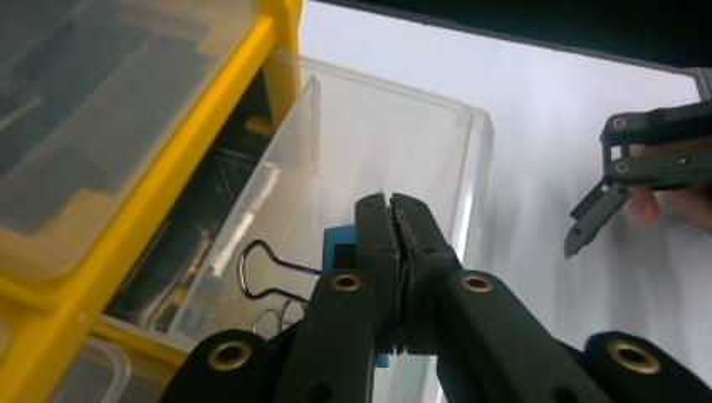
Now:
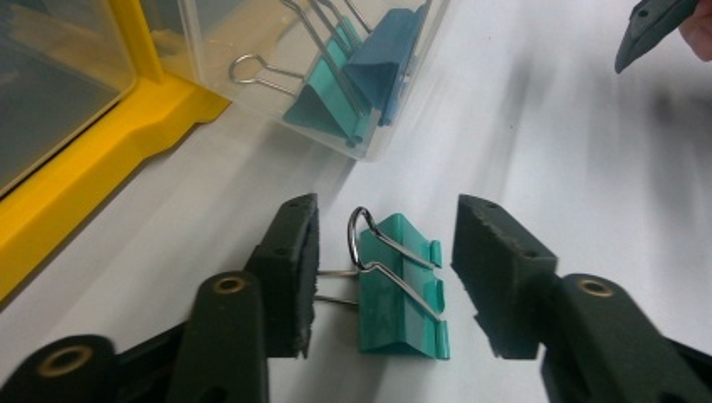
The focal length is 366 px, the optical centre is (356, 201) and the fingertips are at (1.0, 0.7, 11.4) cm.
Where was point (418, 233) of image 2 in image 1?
out of view
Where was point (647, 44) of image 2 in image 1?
[589, 232]
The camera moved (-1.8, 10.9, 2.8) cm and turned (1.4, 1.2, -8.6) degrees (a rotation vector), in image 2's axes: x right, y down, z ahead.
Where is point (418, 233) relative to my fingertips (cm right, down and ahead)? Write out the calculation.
In image 1: out of view, so can't triangulate
Estimated depth ≈ 13.1 cm
Right of the camera = (x - centre x) * depth / focal length = (418 - 356) * 13.1 / 366 = 2.2 cm
Down from the camera = (y - centre y) * depth / focal length = (233 - 201) * 13.1 / 366 = 1.1 cm
Offset = (right, down, depth) - fingertips = (2.2, 1.1, 13.1) - (1.0, 0.7, 11.4) = (1.2, 0.4, 1.7) cm
Between the fingers? no
